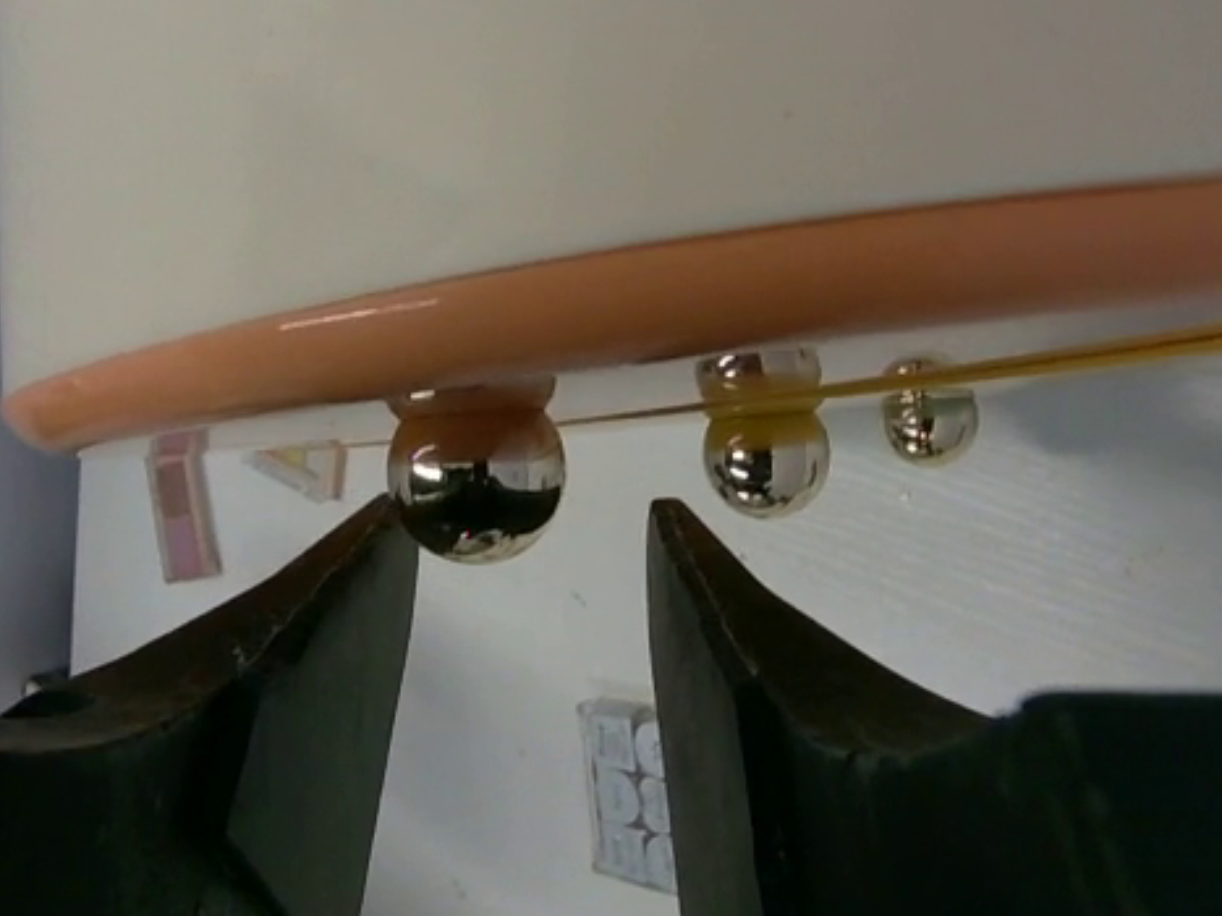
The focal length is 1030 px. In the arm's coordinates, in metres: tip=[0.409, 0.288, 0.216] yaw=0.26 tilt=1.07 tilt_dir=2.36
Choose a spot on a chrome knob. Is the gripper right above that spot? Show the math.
Chrome knob: at (477, 482)
Spot straight below the gripper: (913, 468)
Offset right in the picture ≈ 0.017 m, ignoring height (the point only appears left of the landing spot because of the viewpoint)
Offset up in the picture ≈ 0.008 m
Picture right, in the arm's axes = (cos(yaw), sin(yaw)) = (cos(0.26), sin(0.26)) = (0.966, 0.257)
Picture up, in the arm's axes = (-sin(yaw), cos(yaw)) = (-0.257, 0.966)
Move = offset right · picture right + offset up · picture up = 0.017 · (0.966, 0.257) + 0.008 · (-0.257, 0.966) = (0.014, 0.012) m
Target = tip + move = (0.409, 0.288) + (0.014, 0.012) = (0.423, 0.300) m
Length of the move = √(0.014² + 0.012²) = 0.018 m
Lined up (within 0.02 m)? 0.018 < 0.02, so yes
